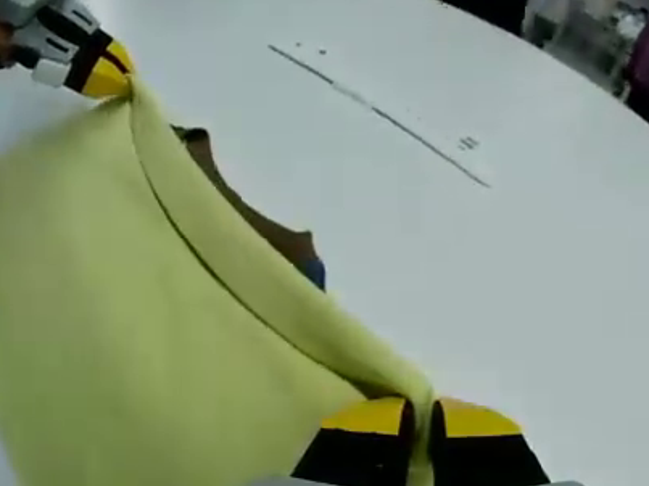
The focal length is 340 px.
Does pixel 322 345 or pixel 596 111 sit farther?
pixel 596 111

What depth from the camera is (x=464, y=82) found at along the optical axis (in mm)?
342

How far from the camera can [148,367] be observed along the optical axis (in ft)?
0.400

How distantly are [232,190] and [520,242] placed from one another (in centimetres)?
18.4

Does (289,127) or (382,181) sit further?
(289,127)

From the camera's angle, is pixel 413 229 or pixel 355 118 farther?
pixel 355 118

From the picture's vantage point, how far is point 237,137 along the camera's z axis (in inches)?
9.21

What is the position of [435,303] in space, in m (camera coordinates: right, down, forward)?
(0.055, 0.031, 0.164)

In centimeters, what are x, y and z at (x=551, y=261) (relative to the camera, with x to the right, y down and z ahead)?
(14.6, 1.3, 18.6)

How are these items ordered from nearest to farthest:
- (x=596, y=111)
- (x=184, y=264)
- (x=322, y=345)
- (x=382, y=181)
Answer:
1. (x=322, y=345)
2. (x=184, y=264)
3. (x=382, y=181)
4. (x=596, y=111)

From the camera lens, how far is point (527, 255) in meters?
0.188

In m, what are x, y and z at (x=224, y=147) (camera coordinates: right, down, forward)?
(-0.072, -0.065, 0.226)

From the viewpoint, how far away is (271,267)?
0.145 meters

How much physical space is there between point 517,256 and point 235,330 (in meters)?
0.167

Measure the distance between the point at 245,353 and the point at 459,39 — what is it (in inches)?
22.28

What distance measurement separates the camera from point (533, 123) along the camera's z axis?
1.008ft

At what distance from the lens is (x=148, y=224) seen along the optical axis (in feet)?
0.545

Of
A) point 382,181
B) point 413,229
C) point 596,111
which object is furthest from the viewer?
point 596,111

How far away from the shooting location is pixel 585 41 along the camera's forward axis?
1245 mm

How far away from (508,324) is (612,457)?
0.334 ft

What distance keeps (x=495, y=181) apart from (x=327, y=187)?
0.418 ft

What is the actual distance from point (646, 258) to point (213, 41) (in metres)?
0.517

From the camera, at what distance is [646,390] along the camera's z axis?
0.125 meters
